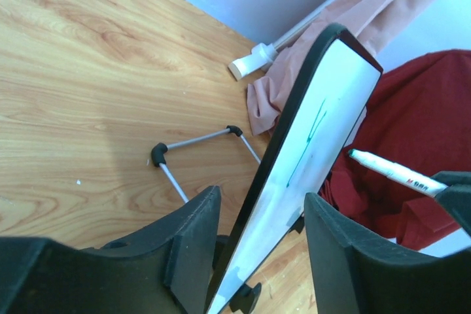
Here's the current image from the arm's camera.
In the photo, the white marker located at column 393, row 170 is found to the right of the gripper.
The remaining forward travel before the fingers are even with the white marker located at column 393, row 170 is 0.029m.
